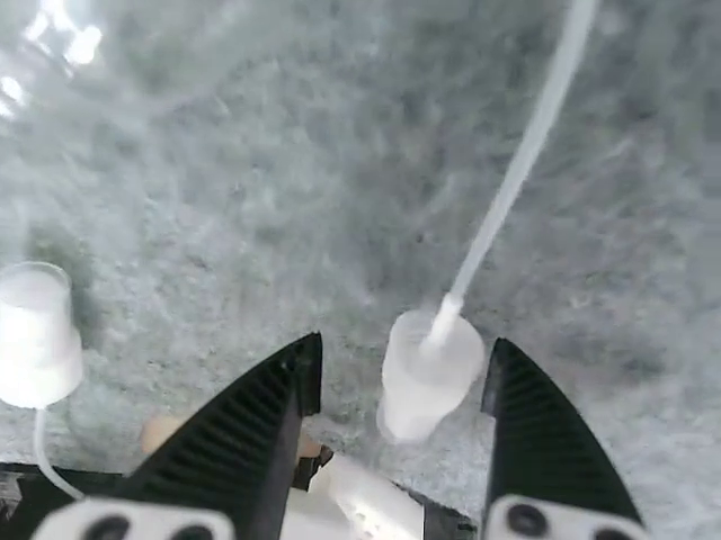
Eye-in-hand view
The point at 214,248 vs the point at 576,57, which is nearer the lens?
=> point at 576,57
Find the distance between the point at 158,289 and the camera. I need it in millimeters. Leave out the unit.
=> 140
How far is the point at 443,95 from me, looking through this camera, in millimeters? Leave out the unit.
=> 93
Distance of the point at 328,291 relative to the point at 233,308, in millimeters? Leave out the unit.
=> 29
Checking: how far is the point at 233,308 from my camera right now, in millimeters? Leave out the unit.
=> 141
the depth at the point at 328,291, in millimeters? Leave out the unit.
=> 131
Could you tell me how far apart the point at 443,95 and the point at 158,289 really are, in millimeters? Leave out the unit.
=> 93
